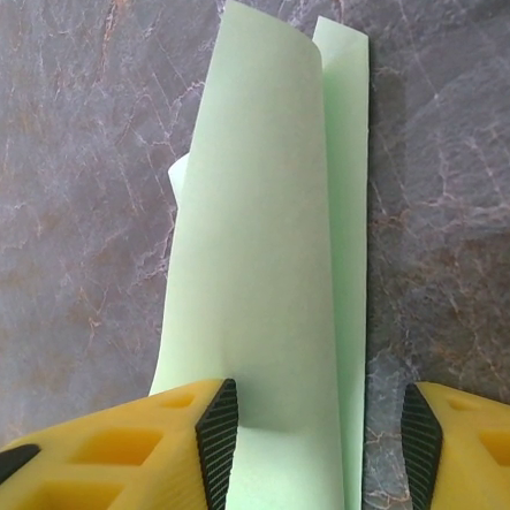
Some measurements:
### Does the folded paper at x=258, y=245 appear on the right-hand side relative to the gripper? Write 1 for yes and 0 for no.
0

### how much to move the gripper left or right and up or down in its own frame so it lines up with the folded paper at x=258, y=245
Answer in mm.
left 13mm; up 29mm

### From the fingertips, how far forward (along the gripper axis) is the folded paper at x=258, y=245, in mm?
14mm

